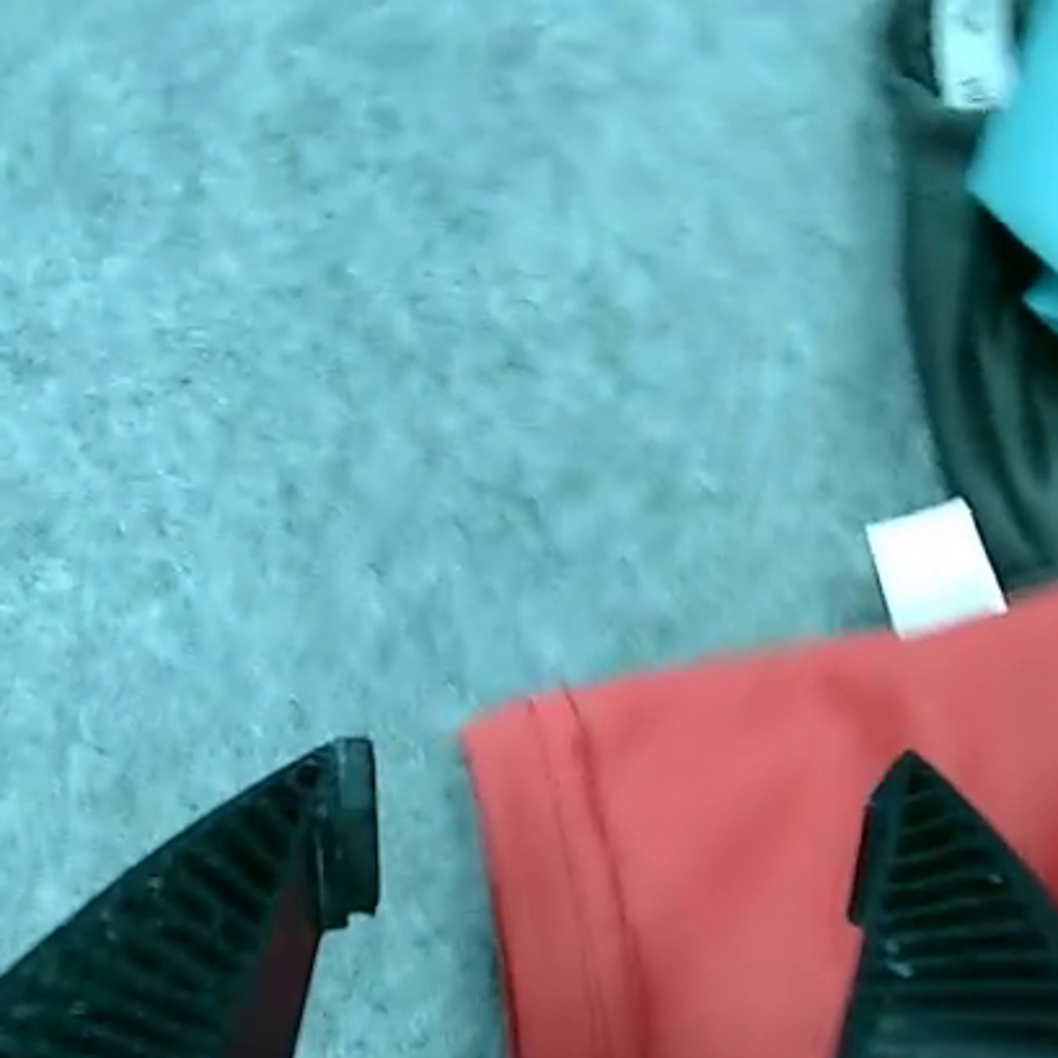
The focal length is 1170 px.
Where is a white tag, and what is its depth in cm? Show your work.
Position in the image: (932, 567)
Edge pixels: (880, 585), (984, 553)
Size in the image = sqrt((984 - 880)**2 + (585 - 553)**2) = 109 px
Actual size ~ 1.5 cm
Distance = focal length * actual size / size in the image = 1170 * 1.5 / 109 = 16.1 cm
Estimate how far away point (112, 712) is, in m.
0.174
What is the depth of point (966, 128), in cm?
16.8
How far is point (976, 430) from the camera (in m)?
0.170
